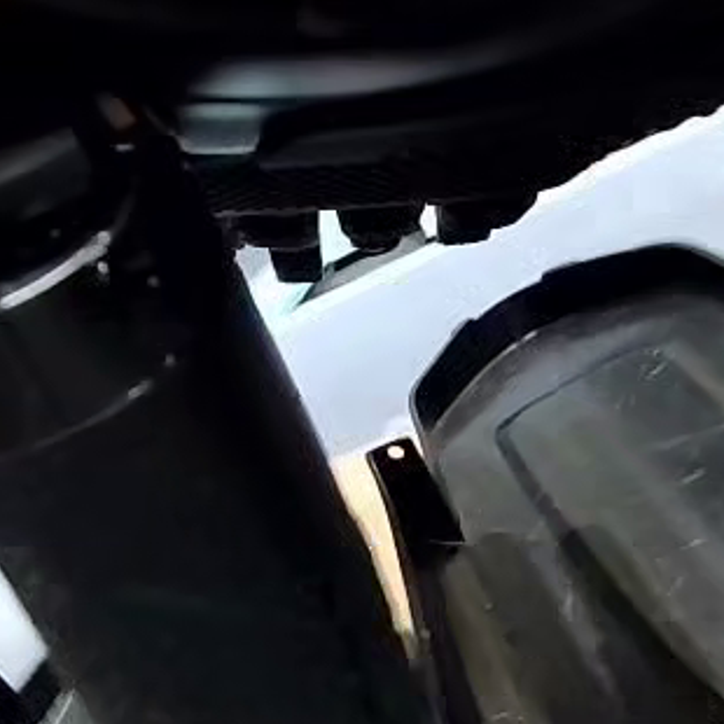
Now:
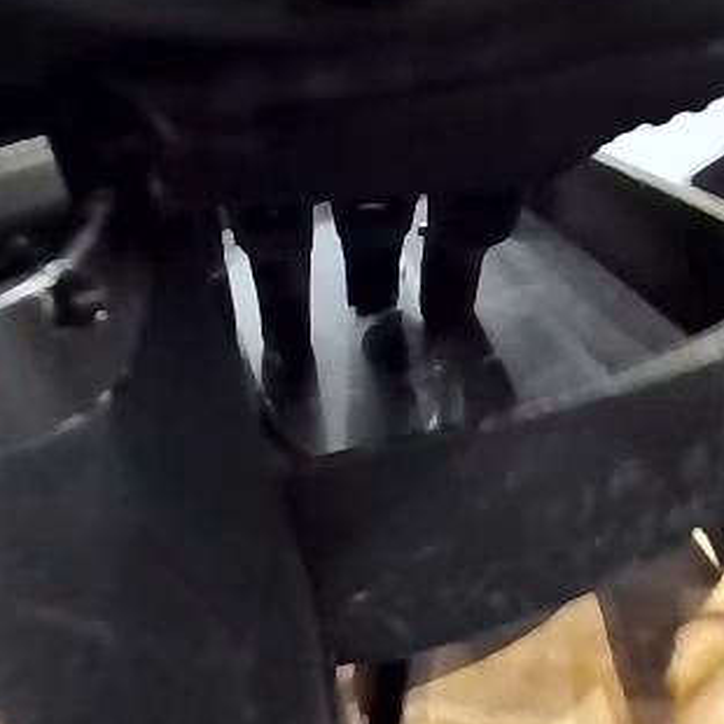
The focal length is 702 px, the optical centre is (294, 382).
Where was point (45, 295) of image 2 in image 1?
moved
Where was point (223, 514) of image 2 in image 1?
moved
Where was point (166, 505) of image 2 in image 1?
moved
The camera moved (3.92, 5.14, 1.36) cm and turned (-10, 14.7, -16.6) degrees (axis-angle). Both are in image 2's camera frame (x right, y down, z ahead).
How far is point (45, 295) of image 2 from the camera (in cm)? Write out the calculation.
In image 1: it moved, so can't triangulate
Estimated depth ≈ 5.2 cm
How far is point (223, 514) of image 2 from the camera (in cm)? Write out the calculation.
In image 1: it moved, so can't triangulate
Estimated depth ≈ 6.4 cm
